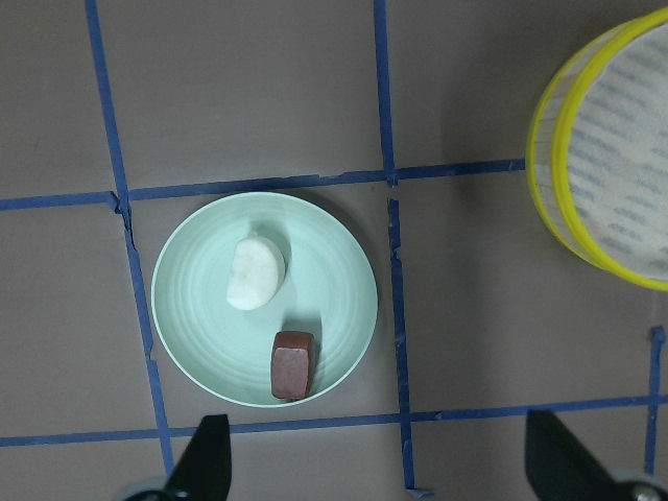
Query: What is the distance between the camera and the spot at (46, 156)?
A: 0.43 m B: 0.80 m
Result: A
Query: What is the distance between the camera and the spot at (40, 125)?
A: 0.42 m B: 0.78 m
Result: A
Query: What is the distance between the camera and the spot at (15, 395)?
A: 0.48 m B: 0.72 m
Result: A
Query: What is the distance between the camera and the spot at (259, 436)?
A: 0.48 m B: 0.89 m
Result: A
